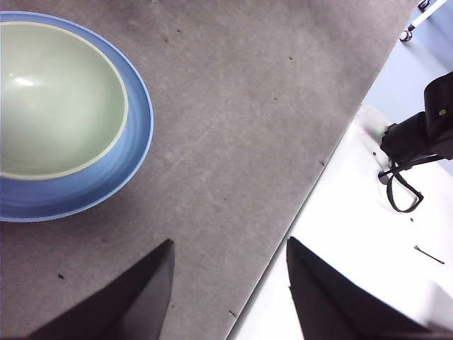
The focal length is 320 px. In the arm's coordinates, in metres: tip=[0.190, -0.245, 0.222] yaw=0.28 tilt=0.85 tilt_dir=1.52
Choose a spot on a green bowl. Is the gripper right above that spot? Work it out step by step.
Green bowl: at (64, 113)
Going straight down, the gripper lands at: (156, 289)
Gap right in the picture ~ -0.099 m
Gap up in the picture ~ 0.139 m
Picture right, in the arm's axes = (cos(yaw), sin(yaw)) = (cos(0.28), sin(0.28)) = (0.961, 0.276)
Picture up, in the arm's axes = (-sin(yaw), cos(yaw)) = (-0.276, 0.961)
Move = gap right * picture right + gap up * picture up = -0.099 * (0.961, 0.276) + 0.139 * (-0.276, 0.961) = (-0.134, 0.106) m
Target = tip + move = (0.190, -0.245) + (-0.134, 0.106) = (0.056, -0.139) m
Length of the move = sqrt((-0.134)**2 + 0.106**2) = 0.171 m
Lined up (within 0.02 m)? 0.171 >= 0.02, so no
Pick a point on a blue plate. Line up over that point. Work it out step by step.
Blue plate: at (27, 201)
Going straight down, the gripper lands at: (156, 289)
Gap right in the picture ~ -0.107 m
Gap up in the picture ~ 0.055 m
Picture right, in the arm's axes = (cos(yaw), sin(yaw)) = (cos(0.28), sin(0.28)) = (0.961, 0.276)
Picture up, in the arm's axes = (-sin(yaw), cos(yaw)) = (-0.276, 0.961)
Move = gap right * picture right + gap up * picture up = -0.107 * (0.961, 0.276) + 0.055 * (-0.276, 0.961) = (-0.118, 0.023) m
Target = tip + move = (0.190, -0.245) + (-0.118, 0.023) = (0.072, -0.222) m
Length of the move = sqrt((-0.118)**2 + 0.023**2) = 0.120 m
Lined up to begin with (within 0.02 m)? 0.120 >= 0.02, so no
